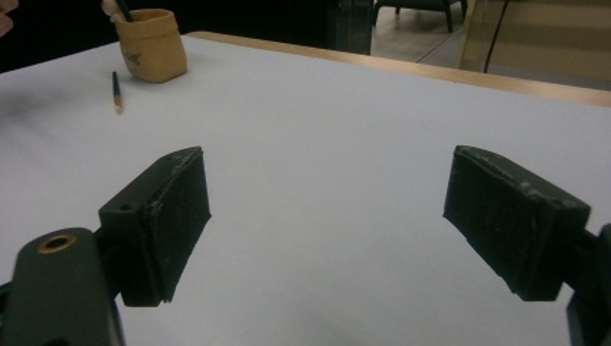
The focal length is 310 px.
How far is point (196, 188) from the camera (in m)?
0.093
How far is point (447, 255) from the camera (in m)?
0.177
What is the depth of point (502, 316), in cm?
14.8
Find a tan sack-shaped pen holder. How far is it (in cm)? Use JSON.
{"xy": [149, 36], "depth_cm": 38.3}
